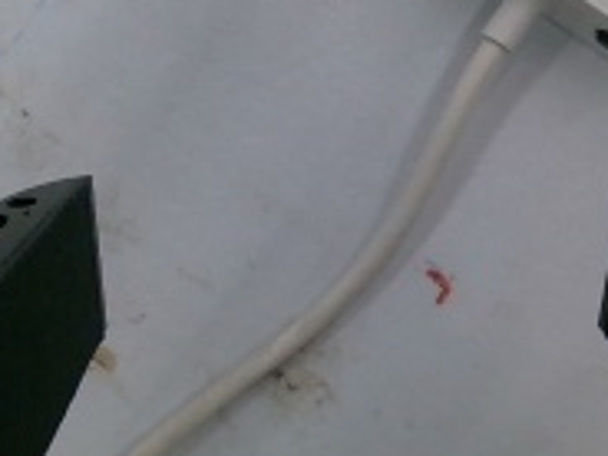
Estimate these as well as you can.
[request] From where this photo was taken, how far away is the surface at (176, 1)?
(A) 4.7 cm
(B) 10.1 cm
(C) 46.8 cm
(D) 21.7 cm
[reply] D
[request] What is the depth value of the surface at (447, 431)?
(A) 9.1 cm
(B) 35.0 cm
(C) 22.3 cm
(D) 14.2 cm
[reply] C
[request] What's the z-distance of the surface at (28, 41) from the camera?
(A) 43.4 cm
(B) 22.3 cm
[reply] B
